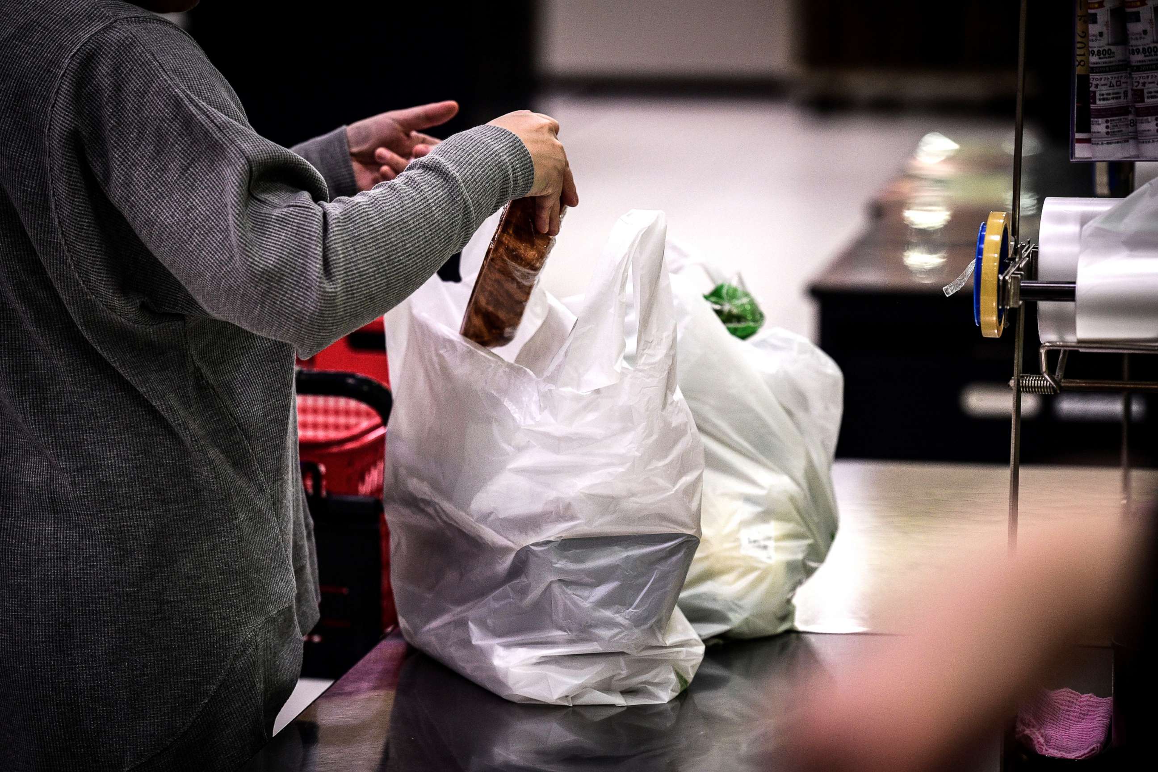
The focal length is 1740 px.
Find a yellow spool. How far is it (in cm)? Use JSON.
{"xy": [992, 273], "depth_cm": 132.3}
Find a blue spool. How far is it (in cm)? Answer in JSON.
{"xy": [977, 275], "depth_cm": 134.0}
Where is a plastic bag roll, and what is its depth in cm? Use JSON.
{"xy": [1063, 258], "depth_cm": 135.8}
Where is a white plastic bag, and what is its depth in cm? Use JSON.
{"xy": [546, 488], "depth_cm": 146.4}
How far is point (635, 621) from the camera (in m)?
1.464
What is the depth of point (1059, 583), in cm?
147.9
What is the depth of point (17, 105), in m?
1.283
